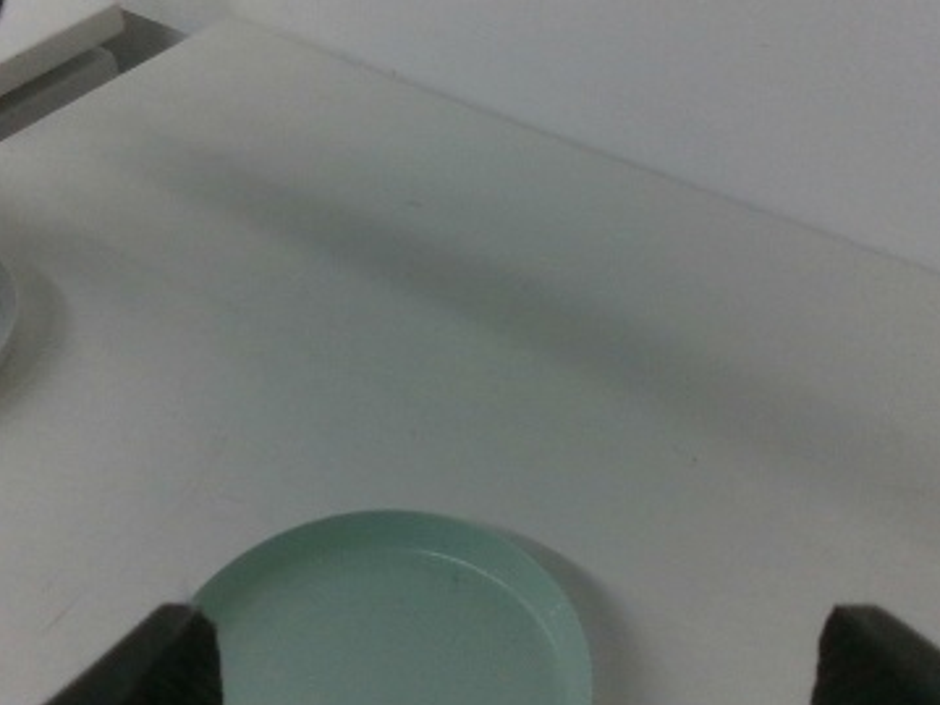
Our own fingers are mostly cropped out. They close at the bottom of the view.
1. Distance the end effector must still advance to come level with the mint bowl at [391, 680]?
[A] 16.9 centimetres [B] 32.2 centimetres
[B]
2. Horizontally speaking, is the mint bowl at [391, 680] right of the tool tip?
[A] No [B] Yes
[A]
